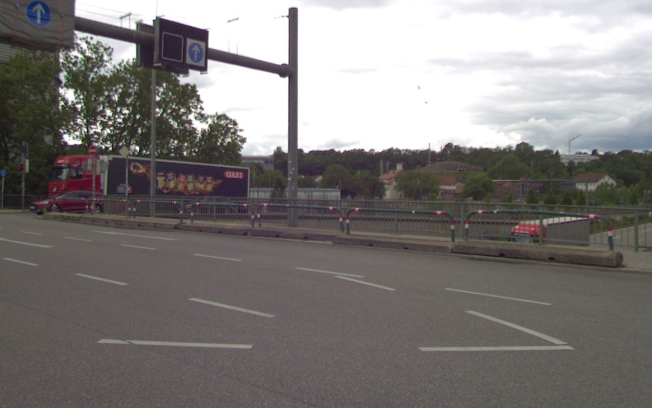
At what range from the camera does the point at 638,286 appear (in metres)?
9.72

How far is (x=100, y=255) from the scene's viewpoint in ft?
43.1

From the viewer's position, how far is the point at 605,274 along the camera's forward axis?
11.0 meters

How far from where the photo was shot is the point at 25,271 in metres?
10.1

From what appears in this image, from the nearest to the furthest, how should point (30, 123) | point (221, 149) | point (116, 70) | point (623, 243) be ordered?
point (623, 243) < point (30, 123) < point (116, 70) < point (221, 149)

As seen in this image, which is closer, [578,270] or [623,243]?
[578,270]

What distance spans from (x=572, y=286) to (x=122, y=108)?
1632 inches

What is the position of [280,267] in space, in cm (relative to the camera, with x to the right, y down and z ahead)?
(-95, 126, 1137)

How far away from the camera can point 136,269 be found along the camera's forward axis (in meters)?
10.7

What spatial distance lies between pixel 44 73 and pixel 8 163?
9104 millimetres

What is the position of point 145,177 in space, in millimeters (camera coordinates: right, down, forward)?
(-13081, -1890, 39482)

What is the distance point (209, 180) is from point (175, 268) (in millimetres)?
34073

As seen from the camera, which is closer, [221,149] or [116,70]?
[116,70]

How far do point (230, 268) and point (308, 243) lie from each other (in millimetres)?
4894

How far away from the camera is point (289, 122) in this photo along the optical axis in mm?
20091

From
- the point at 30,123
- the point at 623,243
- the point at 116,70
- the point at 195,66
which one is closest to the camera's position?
the point at 623,243

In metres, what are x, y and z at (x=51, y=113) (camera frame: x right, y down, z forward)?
(-21.35, -6.81, 41.52)

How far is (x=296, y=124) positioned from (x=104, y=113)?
29.7 m

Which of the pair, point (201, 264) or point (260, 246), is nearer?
point (201, 264)

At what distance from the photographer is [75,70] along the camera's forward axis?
1901 inches

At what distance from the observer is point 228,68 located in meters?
17.6

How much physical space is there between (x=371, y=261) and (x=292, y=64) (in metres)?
9.67

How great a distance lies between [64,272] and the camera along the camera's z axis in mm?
10217
